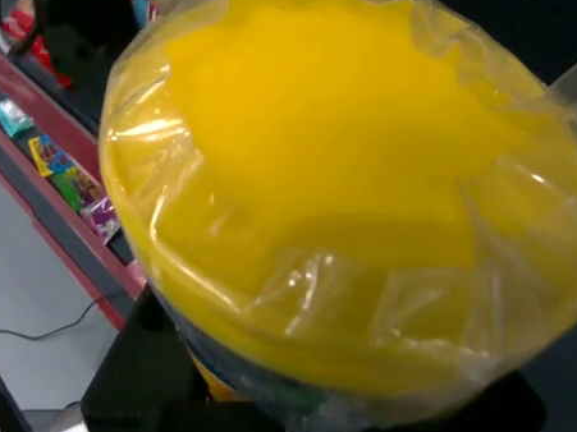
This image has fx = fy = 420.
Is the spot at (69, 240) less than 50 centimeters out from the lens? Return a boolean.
false
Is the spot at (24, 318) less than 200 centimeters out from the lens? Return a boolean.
true
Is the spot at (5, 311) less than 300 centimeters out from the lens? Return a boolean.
true
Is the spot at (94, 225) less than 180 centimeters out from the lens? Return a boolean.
true
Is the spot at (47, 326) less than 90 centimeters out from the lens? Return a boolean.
false
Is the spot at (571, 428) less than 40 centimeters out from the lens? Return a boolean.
true
